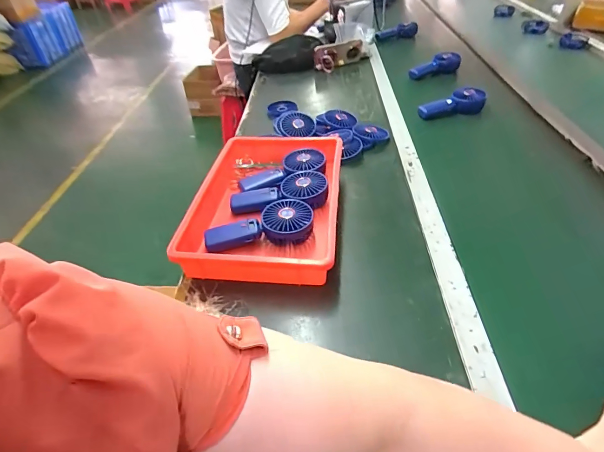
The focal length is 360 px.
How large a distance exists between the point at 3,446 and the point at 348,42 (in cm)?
138.4

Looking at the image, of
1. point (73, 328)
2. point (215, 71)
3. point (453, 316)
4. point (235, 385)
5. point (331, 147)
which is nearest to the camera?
point (73, 328)

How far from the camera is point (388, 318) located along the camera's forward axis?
52.3cm

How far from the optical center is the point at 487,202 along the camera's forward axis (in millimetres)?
1112

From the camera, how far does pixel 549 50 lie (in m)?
1.406

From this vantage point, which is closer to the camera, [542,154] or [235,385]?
[235,385]

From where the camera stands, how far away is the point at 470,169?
3.603 ft

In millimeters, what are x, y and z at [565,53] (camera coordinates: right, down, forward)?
(1019, -668, 1400)

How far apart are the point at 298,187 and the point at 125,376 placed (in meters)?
0.530

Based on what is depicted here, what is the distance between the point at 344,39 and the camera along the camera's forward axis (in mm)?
1296

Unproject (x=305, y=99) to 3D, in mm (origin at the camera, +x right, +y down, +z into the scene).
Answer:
(12, -412, 1182)

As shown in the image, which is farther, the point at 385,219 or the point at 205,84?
the point at 205,84

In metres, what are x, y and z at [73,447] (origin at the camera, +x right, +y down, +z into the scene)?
(-0.102, 0.098, 0.161)

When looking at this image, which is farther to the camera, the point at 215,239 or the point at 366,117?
the point at 366,117

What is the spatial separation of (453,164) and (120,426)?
1123mm

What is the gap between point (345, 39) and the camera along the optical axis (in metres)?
1.308

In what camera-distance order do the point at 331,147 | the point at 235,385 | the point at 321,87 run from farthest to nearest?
the point at 321,87 > the point at 331,147 > the point at 235,385

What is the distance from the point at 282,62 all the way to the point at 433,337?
1151 millimetres

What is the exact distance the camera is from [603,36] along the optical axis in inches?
58.45

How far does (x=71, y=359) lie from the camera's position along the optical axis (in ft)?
0.507

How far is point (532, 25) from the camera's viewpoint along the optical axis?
1.569m

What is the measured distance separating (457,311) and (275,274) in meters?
0.260

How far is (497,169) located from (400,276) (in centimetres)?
71.4
